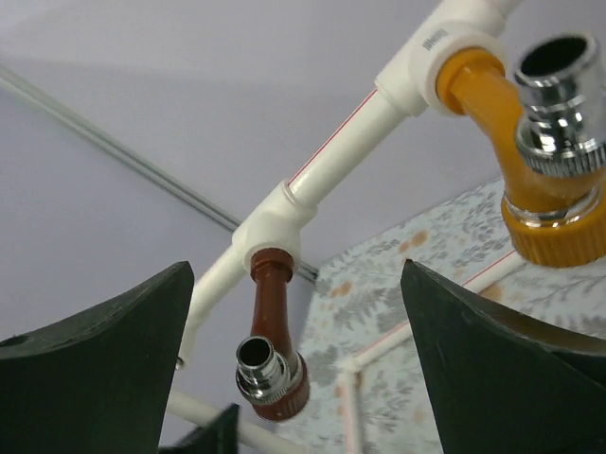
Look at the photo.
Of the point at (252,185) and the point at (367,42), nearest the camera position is the point at (367,42).
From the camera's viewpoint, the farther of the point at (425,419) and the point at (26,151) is the point at (26,151).
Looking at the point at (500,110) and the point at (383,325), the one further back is the point at (383,325).
